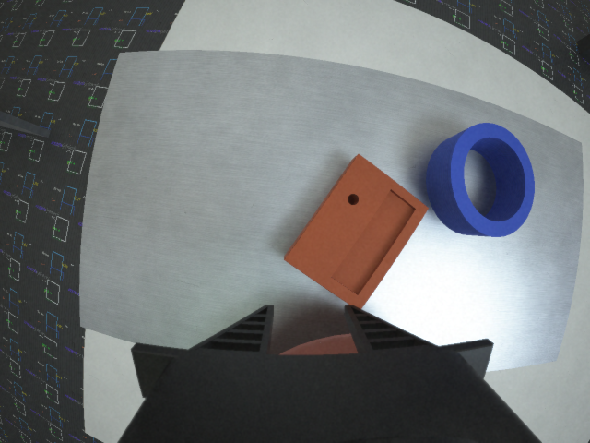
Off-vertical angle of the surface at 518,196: 0°
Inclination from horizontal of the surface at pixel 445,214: 90°
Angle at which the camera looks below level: 88°
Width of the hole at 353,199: 1 cm
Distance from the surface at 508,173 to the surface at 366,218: 16 cm
